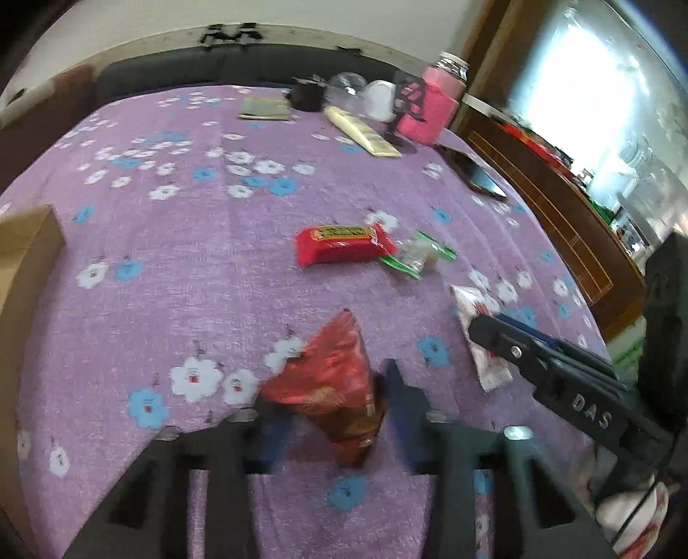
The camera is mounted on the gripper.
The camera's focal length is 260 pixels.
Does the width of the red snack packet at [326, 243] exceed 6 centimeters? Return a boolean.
False
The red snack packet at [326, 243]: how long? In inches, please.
2.7 inches
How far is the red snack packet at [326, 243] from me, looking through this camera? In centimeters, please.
16.7 centimeters
